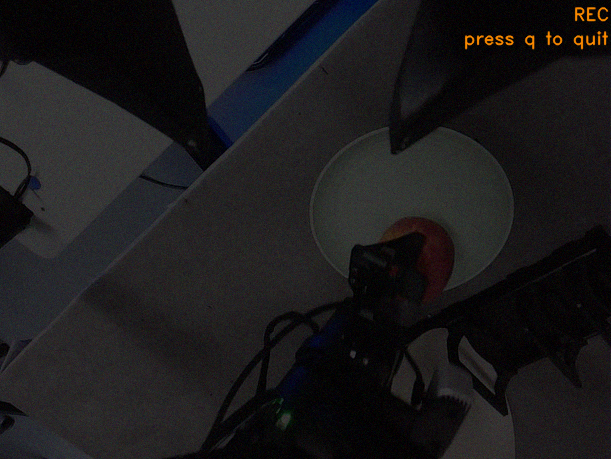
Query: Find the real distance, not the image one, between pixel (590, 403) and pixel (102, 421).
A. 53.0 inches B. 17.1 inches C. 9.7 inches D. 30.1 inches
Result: D. 30.1 inches
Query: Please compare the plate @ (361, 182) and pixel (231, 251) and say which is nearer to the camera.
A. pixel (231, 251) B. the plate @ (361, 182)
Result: B. the plate @ (361, 182)
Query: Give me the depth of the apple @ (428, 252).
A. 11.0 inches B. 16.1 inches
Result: B. 16.1 inches
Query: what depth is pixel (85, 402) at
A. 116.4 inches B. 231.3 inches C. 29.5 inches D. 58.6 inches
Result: C. 29.5 inches
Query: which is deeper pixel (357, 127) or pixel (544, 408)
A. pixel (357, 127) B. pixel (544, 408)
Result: B. pixel (544, 408)
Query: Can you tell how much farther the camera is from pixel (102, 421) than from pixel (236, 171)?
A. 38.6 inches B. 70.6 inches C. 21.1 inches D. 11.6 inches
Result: D. 11.6 inches
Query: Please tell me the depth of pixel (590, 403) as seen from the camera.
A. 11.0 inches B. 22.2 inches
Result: B. 22.2 inches
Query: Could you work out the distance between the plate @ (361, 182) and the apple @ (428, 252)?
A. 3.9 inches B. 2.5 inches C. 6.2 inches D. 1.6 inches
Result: A. 3.9 inches
